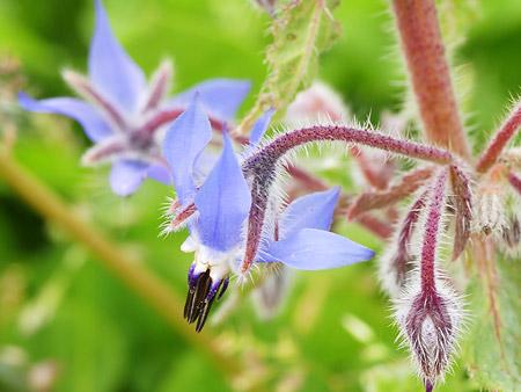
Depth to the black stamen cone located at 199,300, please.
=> 12.2cm
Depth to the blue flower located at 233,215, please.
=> 11.3cm
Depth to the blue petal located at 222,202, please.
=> 11.2cm
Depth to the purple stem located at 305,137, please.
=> 12.0cm
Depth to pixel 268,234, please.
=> 11.9cm
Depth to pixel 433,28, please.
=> 13.9cm
